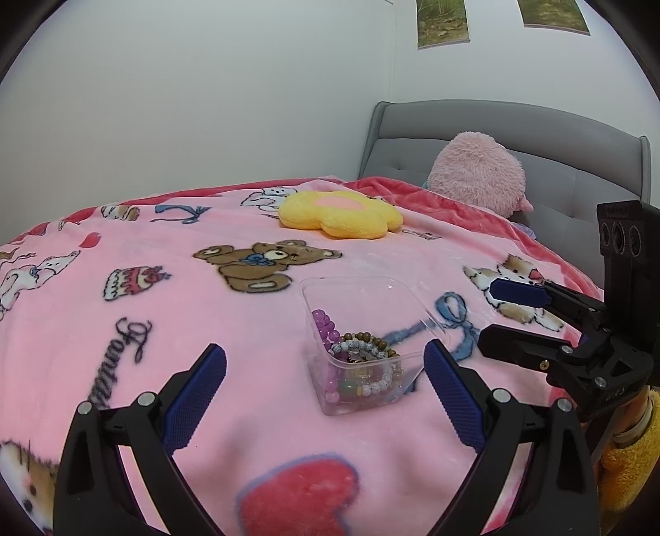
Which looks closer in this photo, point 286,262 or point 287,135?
point 286,262

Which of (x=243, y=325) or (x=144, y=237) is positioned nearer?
(x=243, y=325)

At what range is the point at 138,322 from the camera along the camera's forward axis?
0.220 meters

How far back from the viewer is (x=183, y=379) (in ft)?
0.241

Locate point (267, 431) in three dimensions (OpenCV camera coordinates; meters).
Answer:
(-0.043, 0.110, 0.153)

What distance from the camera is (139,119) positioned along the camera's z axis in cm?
72.4

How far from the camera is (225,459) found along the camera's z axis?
125 millimetres

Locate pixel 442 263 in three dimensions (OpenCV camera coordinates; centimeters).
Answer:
(20.6, -2.5, 42.0)

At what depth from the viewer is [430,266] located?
0.414 metres

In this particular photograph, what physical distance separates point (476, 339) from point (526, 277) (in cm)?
30.8

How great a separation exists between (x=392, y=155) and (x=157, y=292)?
1341mm

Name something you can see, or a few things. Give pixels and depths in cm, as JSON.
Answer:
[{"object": "blanket", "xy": [247, 412], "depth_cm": 16.4}]

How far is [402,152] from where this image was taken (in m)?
1.205

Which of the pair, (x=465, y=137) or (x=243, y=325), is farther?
(x=465, y=137)

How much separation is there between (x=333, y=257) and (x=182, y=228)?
0.355 metres

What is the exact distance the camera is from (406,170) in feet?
3.820

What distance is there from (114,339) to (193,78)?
1198 millimetres

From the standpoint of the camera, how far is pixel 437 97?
1.080 meters
